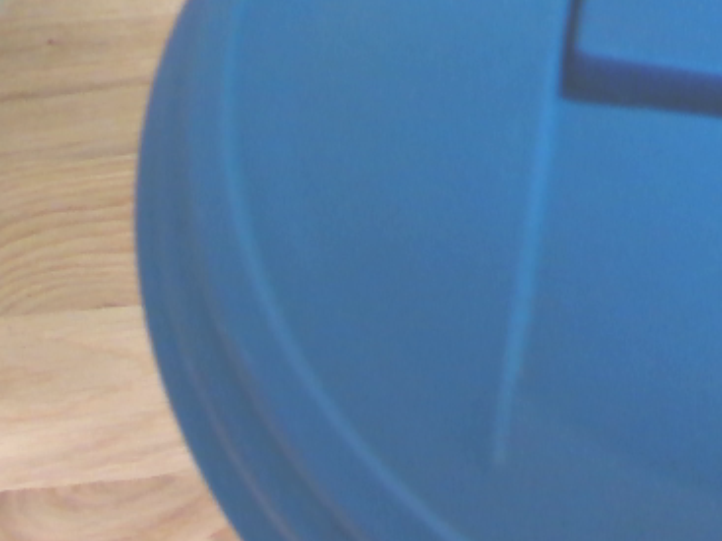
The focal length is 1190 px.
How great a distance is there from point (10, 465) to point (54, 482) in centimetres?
1.3

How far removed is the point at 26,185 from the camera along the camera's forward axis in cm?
34.9

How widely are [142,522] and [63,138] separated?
0.12 m

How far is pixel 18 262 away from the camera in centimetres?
33.8

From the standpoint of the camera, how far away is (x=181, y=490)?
0.32m

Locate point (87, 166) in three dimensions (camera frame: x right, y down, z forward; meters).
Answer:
(-0.082, -0.031, 0.352)

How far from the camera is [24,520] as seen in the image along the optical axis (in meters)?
0.31

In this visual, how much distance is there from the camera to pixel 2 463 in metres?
0.32

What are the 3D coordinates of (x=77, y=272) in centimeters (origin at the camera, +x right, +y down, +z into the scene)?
(-8.1, 0.1, 33.8)

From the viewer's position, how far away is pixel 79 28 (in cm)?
37.1

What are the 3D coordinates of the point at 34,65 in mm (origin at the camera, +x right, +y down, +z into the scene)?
(-101, -64, 365)

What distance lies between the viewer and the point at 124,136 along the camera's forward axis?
1.170ft

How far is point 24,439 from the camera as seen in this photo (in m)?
0.32

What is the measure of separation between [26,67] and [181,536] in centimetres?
15.4

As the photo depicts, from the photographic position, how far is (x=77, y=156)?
353 mm
